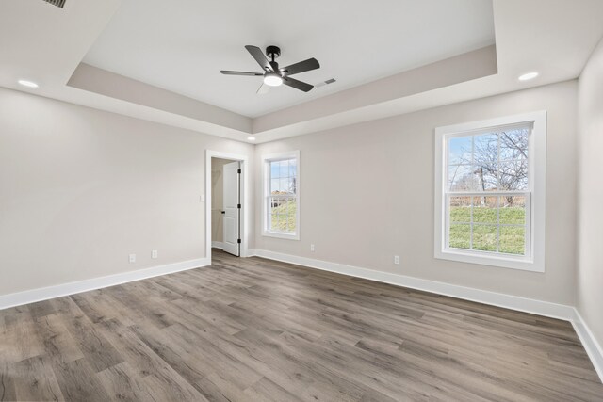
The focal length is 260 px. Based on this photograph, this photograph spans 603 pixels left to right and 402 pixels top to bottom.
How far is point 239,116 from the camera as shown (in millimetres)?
5109

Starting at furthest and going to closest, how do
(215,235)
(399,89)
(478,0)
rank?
(215,235) → (399,89) → (478,0)

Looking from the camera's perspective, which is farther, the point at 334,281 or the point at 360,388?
the point at 334,281

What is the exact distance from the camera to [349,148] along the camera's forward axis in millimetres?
4566

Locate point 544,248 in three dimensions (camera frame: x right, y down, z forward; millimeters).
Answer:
(2731, 530, 2939)

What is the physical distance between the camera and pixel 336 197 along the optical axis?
4.73 meters

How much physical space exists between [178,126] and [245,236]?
8.71 feet

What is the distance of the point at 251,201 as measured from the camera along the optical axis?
6.05m

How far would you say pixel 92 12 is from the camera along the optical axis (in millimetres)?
1935

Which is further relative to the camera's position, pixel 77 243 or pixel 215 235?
pixel 215 235

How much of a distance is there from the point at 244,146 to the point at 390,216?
3.56m

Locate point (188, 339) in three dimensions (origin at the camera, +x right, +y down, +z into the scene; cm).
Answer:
(-105, 129, 243)

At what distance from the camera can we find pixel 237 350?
2.25m

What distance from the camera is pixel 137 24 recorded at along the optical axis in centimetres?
250

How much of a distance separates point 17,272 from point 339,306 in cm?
397

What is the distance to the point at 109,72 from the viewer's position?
3.41 metres

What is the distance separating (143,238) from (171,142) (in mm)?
1716

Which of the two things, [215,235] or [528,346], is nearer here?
[528,346]

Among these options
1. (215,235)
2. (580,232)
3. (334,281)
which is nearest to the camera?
(580,232)

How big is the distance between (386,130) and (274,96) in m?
1.87

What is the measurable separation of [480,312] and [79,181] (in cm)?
546

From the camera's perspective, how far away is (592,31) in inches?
77.9

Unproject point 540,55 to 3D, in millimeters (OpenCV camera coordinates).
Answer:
(2148, -1313, 2348)
